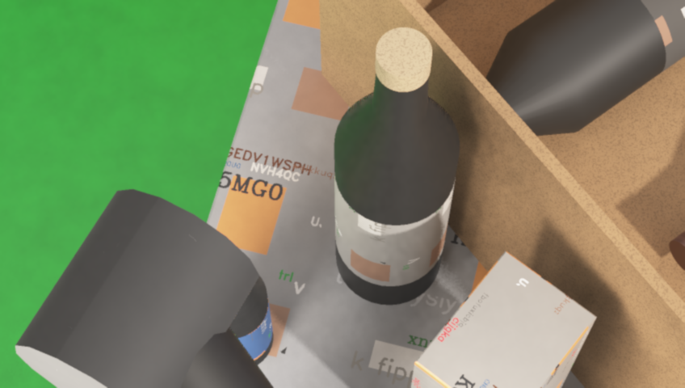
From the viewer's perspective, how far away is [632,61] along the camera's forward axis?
40.25 inches

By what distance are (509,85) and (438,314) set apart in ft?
0.56

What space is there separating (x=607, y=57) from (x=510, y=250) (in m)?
0.16

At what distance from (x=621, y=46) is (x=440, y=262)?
19.8cm

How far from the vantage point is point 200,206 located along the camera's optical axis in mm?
2016

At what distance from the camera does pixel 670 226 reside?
105.0 cm

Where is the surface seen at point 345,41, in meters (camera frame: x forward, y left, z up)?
(1.009, -0.002, 0.106)

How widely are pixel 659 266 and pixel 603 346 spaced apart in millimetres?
137

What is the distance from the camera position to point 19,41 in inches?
83.50

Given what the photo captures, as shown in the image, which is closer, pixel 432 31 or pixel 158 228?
pixel 158 228

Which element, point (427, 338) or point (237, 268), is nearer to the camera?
point (237, 268)

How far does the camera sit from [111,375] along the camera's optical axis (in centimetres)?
58.0

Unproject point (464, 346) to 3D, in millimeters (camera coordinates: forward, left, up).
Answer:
(830, -70, -87)

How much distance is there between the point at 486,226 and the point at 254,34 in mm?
1193

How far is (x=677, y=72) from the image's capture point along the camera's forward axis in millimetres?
1100

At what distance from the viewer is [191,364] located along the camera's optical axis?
1.983 ft

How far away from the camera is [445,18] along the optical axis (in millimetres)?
1119

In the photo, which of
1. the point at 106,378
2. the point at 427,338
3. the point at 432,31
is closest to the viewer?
the point at 106,378

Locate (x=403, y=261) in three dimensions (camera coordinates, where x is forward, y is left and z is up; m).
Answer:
(0.950, -0.040, -0.044)

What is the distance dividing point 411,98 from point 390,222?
12.3cm

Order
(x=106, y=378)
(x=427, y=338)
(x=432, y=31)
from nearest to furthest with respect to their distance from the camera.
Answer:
(x=106, y=378), (x=432, y=31), (x=427, y=338)

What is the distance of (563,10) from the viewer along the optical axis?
3.372ft

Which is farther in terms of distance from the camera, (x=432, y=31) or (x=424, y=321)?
(x=424, y=321)
